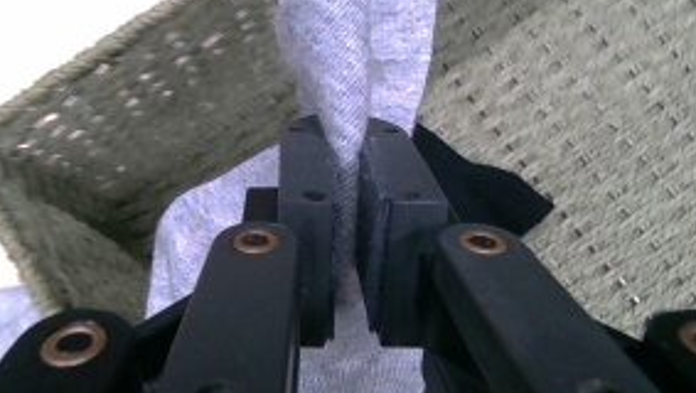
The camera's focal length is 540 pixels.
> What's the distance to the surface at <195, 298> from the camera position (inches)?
2.5 inches
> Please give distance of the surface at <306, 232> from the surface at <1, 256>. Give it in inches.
9.9 inches
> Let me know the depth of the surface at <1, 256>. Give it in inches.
10.5 inches
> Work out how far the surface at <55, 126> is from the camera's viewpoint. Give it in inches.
7.0 inches
